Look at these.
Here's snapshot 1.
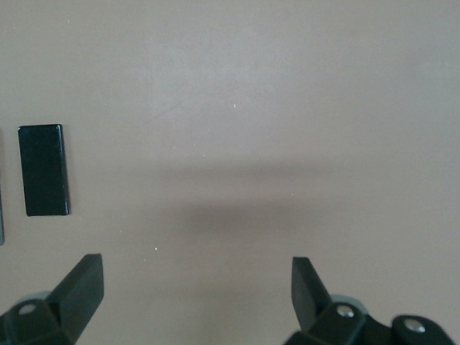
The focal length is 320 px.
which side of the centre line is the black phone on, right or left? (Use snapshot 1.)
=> left
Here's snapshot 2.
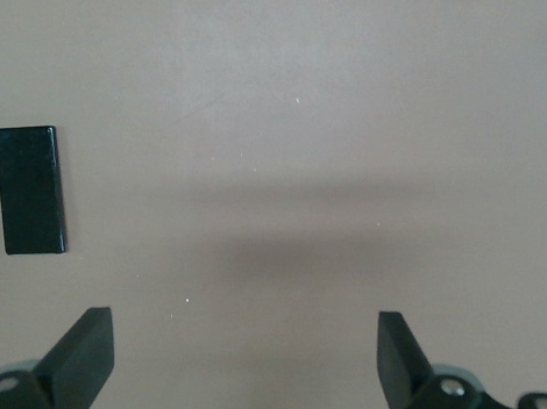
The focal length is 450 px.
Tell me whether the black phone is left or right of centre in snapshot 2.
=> left
